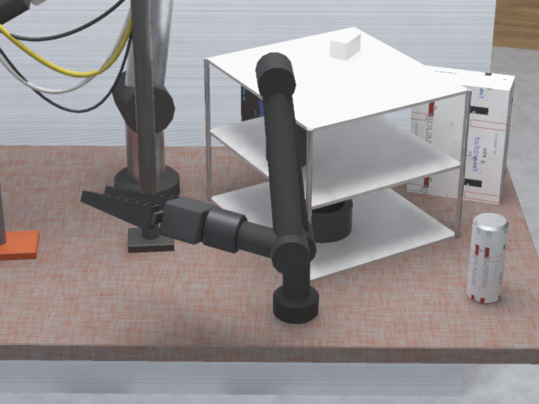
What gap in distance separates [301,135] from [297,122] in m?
0.118

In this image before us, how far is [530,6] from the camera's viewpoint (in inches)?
194.16

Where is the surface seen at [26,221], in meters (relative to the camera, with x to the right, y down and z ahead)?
(-0.412, 0.034, 2.191)

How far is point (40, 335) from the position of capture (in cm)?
188.8

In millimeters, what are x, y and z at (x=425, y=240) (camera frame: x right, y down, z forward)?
(257, 63, 2127)

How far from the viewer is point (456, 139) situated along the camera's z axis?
221.5 cm

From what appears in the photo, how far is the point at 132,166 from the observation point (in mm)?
2227

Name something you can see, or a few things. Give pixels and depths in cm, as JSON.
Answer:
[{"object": "can", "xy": [487, 257], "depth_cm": 192.3}, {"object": "block", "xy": [345, 45], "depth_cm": 211.5}]

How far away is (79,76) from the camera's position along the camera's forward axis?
1973 mm

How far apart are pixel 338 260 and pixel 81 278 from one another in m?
0.410

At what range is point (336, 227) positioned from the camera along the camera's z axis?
2.110m

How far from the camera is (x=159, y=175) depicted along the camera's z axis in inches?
88.18

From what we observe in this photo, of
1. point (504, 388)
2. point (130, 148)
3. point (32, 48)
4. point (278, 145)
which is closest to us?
point (278, 145)

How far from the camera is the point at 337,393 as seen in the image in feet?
9.966

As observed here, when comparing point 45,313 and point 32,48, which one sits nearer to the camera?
point 45,313

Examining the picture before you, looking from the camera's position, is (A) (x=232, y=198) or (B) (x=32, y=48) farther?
(B) (x=32, y=48)

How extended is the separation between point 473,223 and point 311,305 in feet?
0.889

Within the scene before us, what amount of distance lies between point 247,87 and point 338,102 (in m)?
0.155
